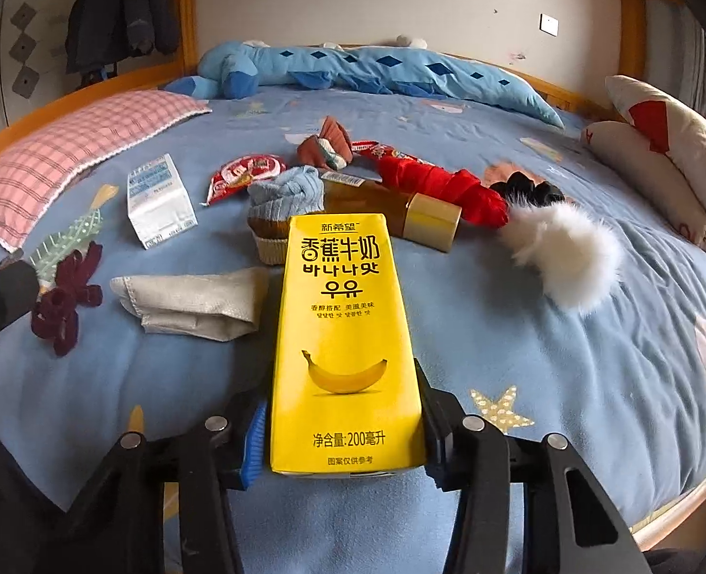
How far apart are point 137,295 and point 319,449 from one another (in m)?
0.123

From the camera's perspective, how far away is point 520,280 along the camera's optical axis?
0.599 feet

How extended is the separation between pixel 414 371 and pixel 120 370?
0.512 feet

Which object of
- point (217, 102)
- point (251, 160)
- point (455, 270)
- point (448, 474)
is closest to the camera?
point (448, 474)

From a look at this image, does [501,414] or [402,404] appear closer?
[402,404]

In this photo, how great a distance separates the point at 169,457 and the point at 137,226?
0.197 metres

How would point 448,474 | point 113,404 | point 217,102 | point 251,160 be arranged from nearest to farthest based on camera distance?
point 448,474
point 113,404
point 251,160
point 217,102

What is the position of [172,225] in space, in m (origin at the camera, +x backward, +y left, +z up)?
(-0.209, 0.148, 0.051)

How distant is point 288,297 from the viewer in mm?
114

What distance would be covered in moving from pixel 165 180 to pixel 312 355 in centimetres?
21.9

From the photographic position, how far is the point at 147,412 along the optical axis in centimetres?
11.2

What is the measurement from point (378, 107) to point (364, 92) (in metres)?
0.309

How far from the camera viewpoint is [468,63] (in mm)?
783

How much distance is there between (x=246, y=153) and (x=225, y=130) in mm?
205

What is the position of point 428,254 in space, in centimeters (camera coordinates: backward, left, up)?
(-19.8, -5.2, 2.2)

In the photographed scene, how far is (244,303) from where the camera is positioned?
0.138 metres

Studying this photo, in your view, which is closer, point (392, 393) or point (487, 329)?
point (392, 393)

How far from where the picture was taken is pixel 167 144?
1.435ft

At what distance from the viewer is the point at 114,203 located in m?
0.262

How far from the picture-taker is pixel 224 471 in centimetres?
5.9

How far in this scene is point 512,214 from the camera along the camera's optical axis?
19.1 cm

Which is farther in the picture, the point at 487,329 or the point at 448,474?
the point at 487,329

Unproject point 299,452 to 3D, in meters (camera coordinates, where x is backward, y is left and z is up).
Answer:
(-0.077, 0.015, -0.048)
